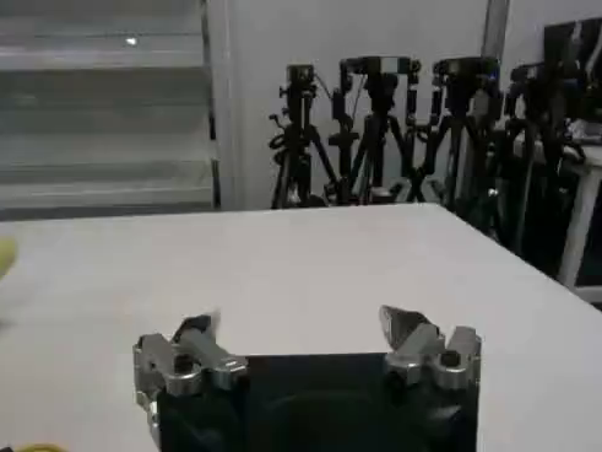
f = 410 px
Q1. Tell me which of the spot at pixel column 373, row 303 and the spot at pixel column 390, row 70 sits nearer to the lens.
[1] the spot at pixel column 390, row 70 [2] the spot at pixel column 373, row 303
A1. 2

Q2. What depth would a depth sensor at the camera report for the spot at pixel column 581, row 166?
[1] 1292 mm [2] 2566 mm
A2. 1

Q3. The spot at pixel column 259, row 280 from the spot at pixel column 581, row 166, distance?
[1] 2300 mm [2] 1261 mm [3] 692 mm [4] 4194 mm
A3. 2

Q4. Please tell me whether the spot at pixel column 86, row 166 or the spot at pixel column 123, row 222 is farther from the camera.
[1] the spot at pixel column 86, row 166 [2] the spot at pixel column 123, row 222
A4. 1

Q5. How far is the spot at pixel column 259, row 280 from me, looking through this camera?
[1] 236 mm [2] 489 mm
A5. 2

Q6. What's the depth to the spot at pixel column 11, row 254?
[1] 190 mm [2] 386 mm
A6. 2

